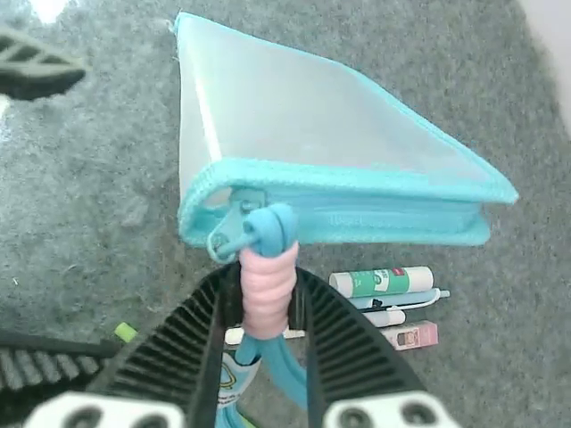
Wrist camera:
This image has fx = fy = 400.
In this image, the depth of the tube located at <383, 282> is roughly 12.2 in.
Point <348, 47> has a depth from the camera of 12.8 in.
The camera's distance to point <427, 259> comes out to 13.2 in.
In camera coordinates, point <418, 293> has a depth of 12.8 in.
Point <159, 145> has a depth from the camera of 11.1 in.
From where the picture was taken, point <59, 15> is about 10.5 in away.
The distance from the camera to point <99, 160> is 10.7 in.
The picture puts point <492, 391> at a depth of 13.7 in.
